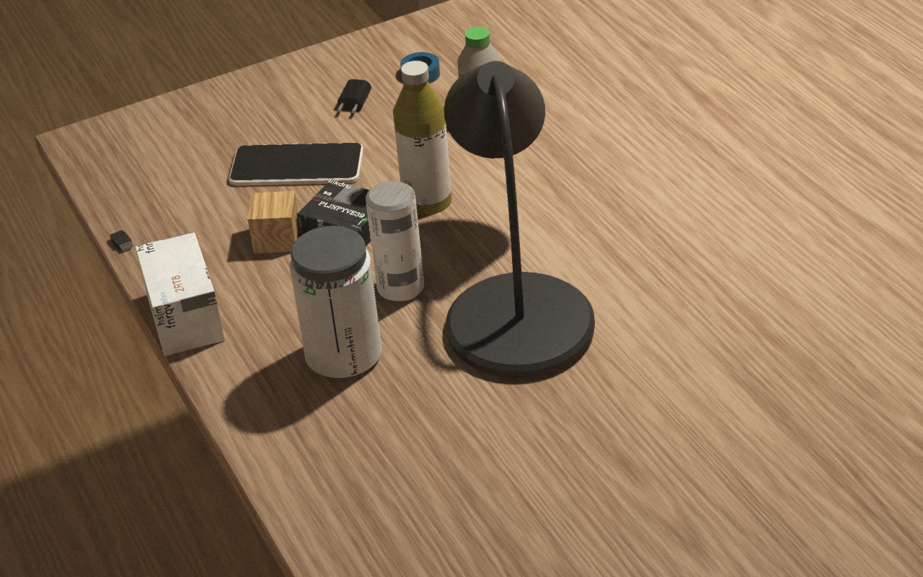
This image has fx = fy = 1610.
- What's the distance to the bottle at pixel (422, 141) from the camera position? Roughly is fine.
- 1.8m.
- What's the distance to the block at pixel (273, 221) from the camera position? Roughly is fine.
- 1.8m.
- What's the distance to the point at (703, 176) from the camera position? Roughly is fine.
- 1.9m.
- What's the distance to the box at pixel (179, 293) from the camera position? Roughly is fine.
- 1.7m.
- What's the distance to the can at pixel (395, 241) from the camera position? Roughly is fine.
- 1.7m.
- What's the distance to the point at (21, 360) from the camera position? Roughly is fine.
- 3.1m.
